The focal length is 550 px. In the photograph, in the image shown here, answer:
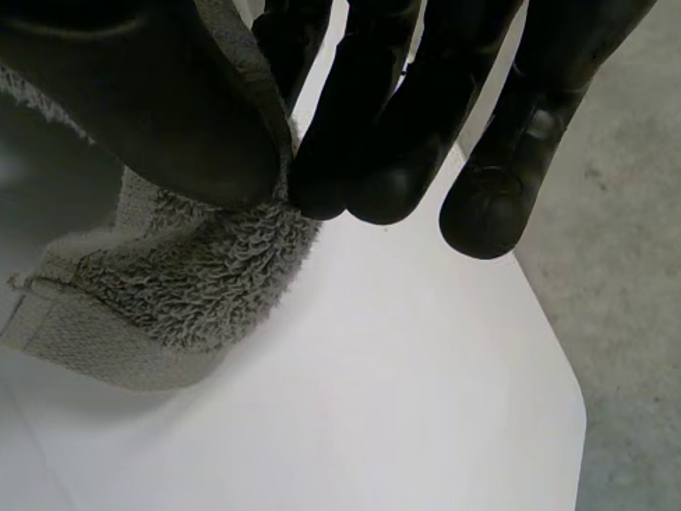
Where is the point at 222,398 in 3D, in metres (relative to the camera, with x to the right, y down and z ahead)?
(-0.047, 0.056, 0.214)

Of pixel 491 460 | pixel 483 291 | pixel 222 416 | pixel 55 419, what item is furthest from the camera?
pixel 483 291

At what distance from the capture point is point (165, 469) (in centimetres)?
18.4

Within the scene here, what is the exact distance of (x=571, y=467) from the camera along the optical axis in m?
0.522

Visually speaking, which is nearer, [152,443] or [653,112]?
[152,443]

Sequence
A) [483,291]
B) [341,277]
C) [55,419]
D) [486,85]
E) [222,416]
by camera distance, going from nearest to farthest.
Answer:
[55,419], [222,416], [341,277], [483,291], [486,85]

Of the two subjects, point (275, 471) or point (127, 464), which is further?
point (275, 471)

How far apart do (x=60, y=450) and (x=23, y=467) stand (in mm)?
12

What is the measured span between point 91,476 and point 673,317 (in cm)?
59.2

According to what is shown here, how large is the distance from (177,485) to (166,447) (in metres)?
0.013

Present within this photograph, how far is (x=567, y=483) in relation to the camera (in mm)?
494

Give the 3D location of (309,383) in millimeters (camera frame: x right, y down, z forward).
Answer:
(-15, 60, 258)

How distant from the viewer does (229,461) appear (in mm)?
206

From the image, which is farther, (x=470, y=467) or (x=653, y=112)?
(x=653, y=112)

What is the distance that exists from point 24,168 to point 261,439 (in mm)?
136

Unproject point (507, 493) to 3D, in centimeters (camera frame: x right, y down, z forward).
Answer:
(11.5, 16.4, 38.3)

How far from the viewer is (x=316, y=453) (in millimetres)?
245

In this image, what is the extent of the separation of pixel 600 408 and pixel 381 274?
42.8cm

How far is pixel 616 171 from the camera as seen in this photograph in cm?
56.4

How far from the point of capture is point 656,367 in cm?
60.3

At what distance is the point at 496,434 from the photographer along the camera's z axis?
0.402 meters

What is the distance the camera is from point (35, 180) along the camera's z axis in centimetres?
18.5

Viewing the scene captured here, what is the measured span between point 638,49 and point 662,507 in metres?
0.505
